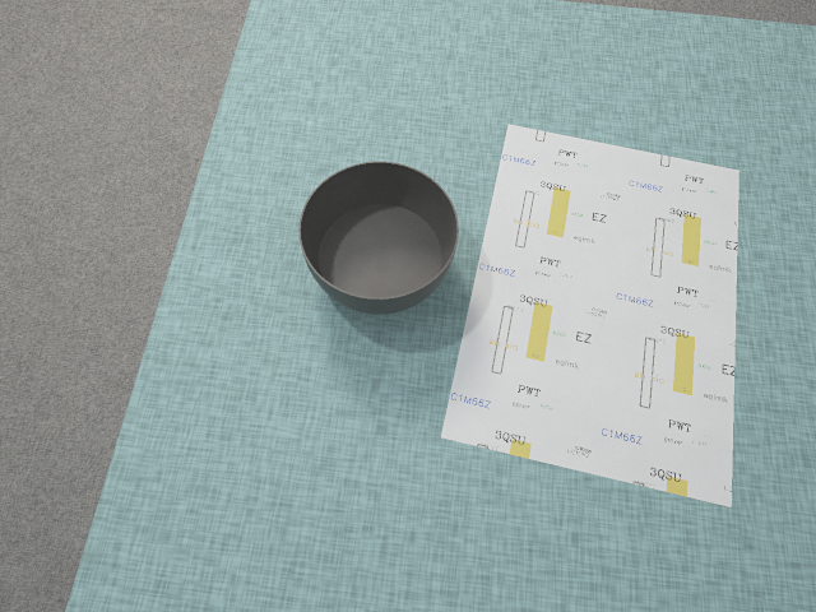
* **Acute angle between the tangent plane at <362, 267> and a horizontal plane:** 0°
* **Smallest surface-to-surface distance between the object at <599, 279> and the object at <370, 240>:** 2.9 cm
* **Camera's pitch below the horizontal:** 66°
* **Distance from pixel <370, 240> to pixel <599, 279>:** 19.1 cm
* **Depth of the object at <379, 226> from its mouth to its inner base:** 4.6 cm
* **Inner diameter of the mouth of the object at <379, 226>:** 11.6 cm
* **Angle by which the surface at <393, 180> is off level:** 83°
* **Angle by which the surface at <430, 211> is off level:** 74°
